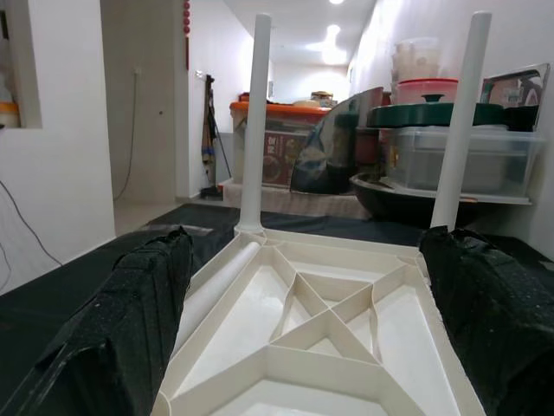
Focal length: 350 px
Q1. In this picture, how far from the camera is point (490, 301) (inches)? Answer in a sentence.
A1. The distance from the camera to point (490, 301) comes out to 2.8 in.

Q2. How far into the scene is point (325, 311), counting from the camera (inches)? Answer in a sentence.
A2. The estimated depth of point (325, 311) from the camera is 15.2 in.

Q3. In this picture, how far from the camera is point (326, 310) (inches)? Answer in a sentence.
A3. Point (326, 310) sits 15.3 in from the camera.

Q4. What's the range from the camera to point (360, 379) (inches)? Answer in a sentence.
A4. The range from the camera to point (360, 379) is 12.2 in.

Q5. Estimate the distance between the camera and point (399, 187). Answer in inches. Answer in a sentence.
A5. The range from the camera to point (399, 187) is 33.3 in.

